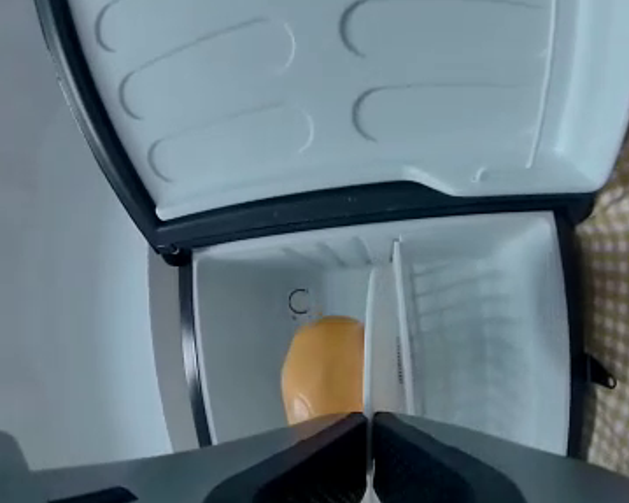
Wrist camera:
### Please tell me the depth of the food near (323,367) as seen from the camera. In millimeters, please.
approx. 132 millimeters

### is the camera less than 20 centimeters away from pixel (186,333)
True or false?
false

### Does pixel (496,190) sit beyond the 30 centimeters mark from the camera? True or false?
false

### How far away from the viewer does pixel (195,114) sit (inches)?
approx. 7.7 inches

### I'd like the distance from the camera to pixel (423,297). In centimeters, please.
approx. 43.0 centimeters

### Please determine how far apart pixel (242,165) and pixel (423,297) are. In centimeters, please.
approx. 35.8 centimeters

